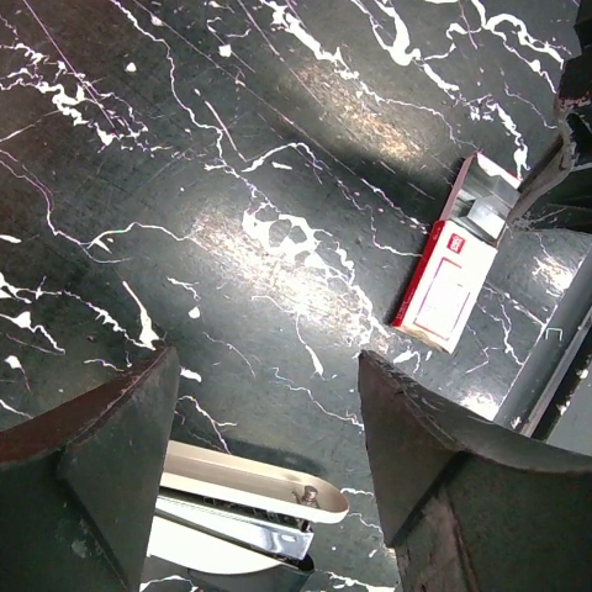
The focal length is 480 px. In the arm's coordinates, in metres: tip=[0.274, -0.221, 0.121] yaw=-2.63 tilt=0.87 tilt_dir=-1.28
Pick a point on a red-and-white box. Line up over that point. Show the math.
Red-and-white box: at (460, 249)
Where the gripper would land: (217, 332)
Gap right in the picture: about 0.139 m
Gap up in the picture: about 0.047 m
Picture right, in the arm's axes = (cos(yaw), sin(yaw)) = (cos(-2.63), sin(-2.63)) = (-0.872, -0.490)
Picture up, in the arm's axes = (-sin(yaw), cos(yaw)) = (0.490, -0.872)
Move = gap right * picture right + gap up * picture up = 0.139 * (-0.872, -0.490) + 0.047 * (0.490, -0.872) = (-0.098, -0.109) m
New position = tip + move = (0.274, -0.221) + (-0.098, -0.109) = (0.176, -0.330) m
Length of the move = sqrt((-0.098)^2 + (-0.109)^2) = 0.147 m
Lined up before the move (within 0.02 m)? 0.147 >= 0.02, so no
